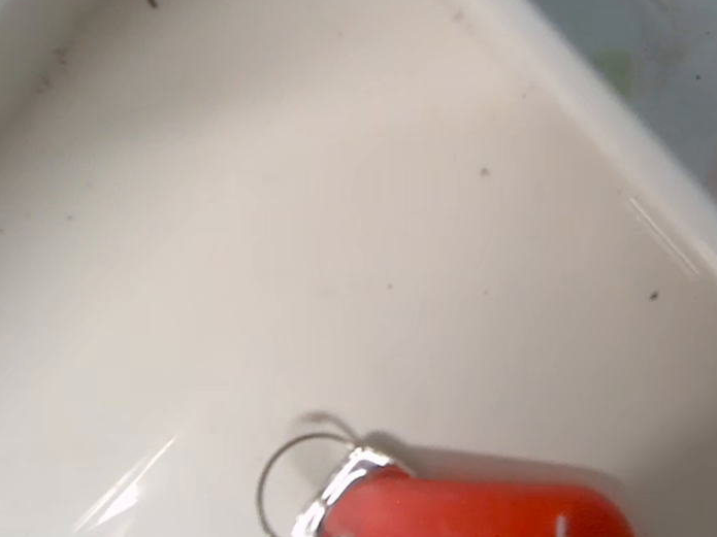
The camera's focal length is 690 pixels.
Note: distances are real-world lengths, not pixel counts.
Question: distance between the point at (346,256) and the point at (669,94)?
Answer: About 9.6 centimeters.

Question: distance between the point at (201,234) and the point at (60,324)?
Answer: About 2.7 centimeters.

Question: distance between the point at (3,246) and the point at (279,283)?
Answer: About 4.4 centimeters.

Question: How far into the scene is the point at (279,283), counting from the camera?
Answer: About 11.8 centimeters.

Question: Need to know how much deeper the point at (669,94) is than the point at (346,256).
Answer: About 3.8 centimeters.

